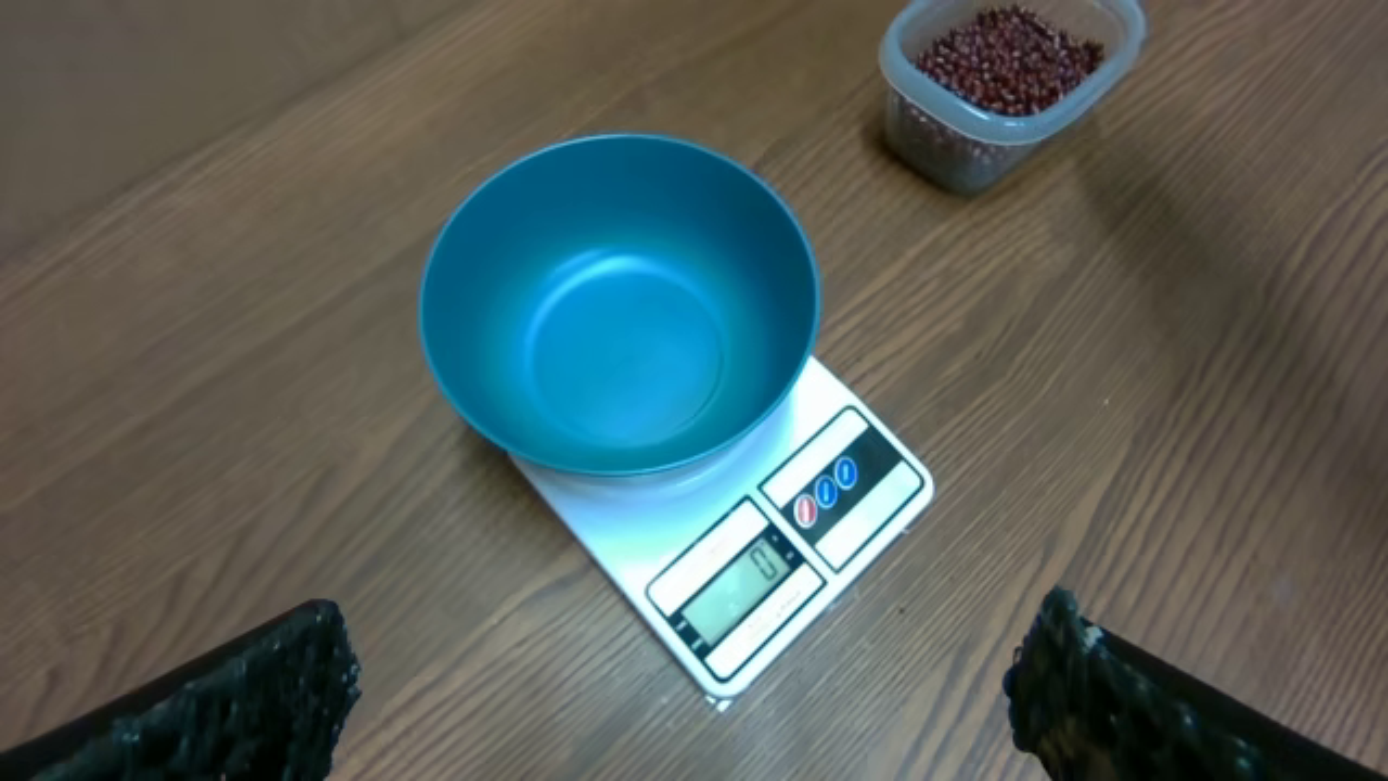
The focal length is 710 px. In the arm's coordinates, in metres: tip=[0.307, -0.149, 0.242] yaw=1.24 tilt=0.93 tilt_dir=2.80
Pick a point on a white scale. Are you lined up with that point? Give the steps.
White scale: at (729, 541)
Going straight down, the gripper lands at: (684, 718)
Gap right in the picture: about 0.020 m
Gap up in the picture: about 0.075 m
Picture right, in the arm's axes = (cos(yaw), sin(yaw)) = (cos(1.24), sin(1.24)) = (0.325, 0.946)
Picture up, in the arm's axes = (-sin(yaw), cos(yaw)) = (-0.946, 0.325)
Move = gap right * picture right + gap up * picture up = 0.020 * (0.325, 0.946) + 0.075 * (-0.946, 0.325) = (-0.064, 0.043) m
Target = tip + move = (0.307, -0.149) + (-0.064, 0.043) = (0.243, -0.106) m
Distance to move = sqrt((-0.064)^2 + 0.043^2) = 0.077 m
Lined up (within 0.02 m)? 0.077 >= 0.02, so no
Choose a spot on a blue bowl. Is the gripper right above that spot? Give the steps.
Blue bowl: at (619, 296)
Going straight down, the gripper lands at: (684, 718)
Gap right in the picture: about -0.038 m
Gap up in the picture: about 0.199 m
Picture right, in the arm's axes = (cos(yaw), sin(yaw)) = (cos(1.24), sin(1.24)) = (0.325, 0.946)
Picture up, in the arm's axes = (-sin(yaw), cos(yaw)) = (-0.946, 0.325)
Move = gap right * picture right + gap up * picture up = -0.038 * (0.325, 0.946) + 0.199 * (-0.946, 0.325) = (-0.201, 0.029) m
Target = tip + move = (0.307, -0.149) + (-0.201, 0.029) = (0.106, -0.120) m
Distance to move = sqrt((-0.201)^2 + 0.029^2) = 0.203 m
Lined up (within 0.02 m)? 0.203 >= 0.02, so no
